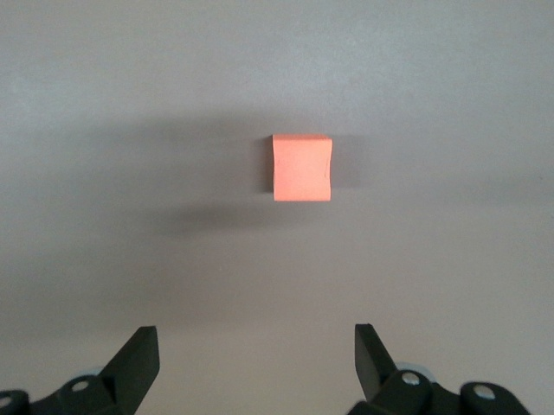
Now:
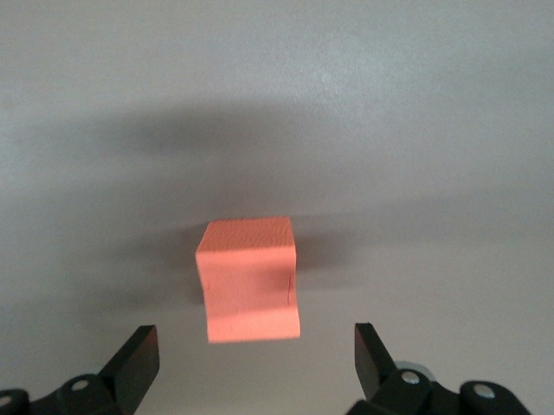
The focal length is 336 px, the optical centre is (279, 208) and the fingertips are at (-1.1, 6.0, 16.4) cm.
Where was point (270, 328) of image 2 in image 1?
[314, 191]
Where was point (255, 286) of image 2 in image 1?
[306, 164]
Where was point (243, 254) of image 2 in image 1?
[301, 142]
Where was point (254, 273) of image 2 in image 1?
[306, 155]
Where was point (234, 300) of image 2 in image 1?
[293, 172]
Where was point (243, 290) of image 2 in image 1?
[299, 165]
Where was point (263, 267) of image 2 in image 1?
[312, 151]
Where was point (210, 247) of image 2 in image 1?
[281, 138]
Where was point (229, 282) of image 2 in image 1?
[291, 159]
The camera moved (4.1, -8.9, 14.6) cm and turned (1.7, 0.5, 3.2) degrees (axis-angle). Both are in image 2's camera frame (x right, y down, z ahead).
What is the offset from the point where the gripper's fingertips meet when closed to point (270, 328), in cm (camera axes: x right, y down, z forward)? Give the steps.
Same point in image 1: (314, 191)
Lens distortion: small
Without the rotation = (314, 191) rotated by (-1.7, -0.5, -3.2) degrees = (310, 199)
Disparity in y = 199 − 328 = -129 px
Pixels from centre = 199 − 208 = -9 px
Depth = (focal length × move down − pixels from centre × move ahead) / disparity = (336 × (-8.9) − (-9) × 14.6) / (-129) = (-2990.4 − (-131.4)) / (-129) = -2859 / (-129) = 22.2 cm
Right of the camera = (x − centre x) × depth / focal length = (270 − 279) × 22.2 / 336 = -0.6 cm
Down from the camera = (y − centre y) × depth / focal length = (328 − 208) × 22.2 / 336 = 7.9 cm
Offset = (right, down, depth) − fingertips = (-0.6, 7.9, 22.2) − (-1.1, 6.0, 16.4) = (0.5, 1.9, 5.8) cm
Between the fingers? no
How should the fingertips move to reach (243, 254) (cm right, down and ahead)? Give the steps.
Same point in image 1: (301, 142)
Lens distortion: small
Without the rotation = (301, 142) rotated by (-1.7, -0.5, -3.2) degrees = (295, 151)
Disparity in y = 151 − 254 = -103 px
Pixels from centre = 151 − 208 = -57 px
Depth = (focal length × move down − pixels from centre × move ahead) / disparity = (336 × (-8.9) − (-57) × 14.6) / (-103) = (-2990.4 − (-832.2)) / (-103) = -2158.2 / (-103) = 21.0 cm
Right of the camera = (x − centre x) × depth / focal length = (243 − 279) × 21.0 / 336 = -2.2 cm
Down from the camera = (y − centre y) × depth / focal length = (254 − 208) × 21.0 / 336 = 2.9 cm
Offset = (right, down, depth) − fingertips = (-2.2, 2.9, 21.0) − (-1.1, 6.0, 16.4) = (-1.1, -3.1, 4.6) cm
Between the fingers? no
